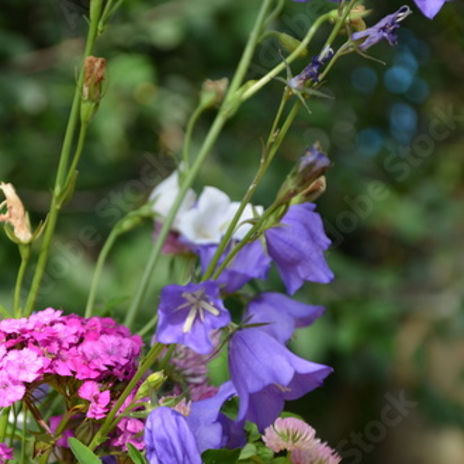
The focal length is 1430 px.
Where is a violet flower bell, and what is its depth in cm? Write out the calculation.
Position in the image: (269, 376)
Opposite edges: (229, 340), (297, 398)
Apparent size = √((297 - 229)² + (398 - 340)²) = 89 px
Real size ≈ 3.0 cm
Distance = focal length × real size / apparent size = 1430 × 3.0 / 89 = 48.2 cm
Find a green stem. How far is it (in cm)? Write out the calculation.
Position in the image: (100, 269)
Opposite edges: (86, 317), (116, 225)
Apparent size = √((116 - 86)² + (317 - 225)²) = 97 px
Real size ≈ 3.8 cm
Distance = focal length × real size / apparent size = 1430 × 3.8 / 97 = 56.0 cm
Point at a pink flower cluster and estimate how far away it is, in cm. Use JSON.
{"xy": [52, 355], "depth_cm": 46.6}
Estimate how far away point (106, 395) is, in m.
0.47
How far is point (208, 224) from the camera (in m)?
0.57
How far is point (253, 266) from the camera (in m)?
0.53
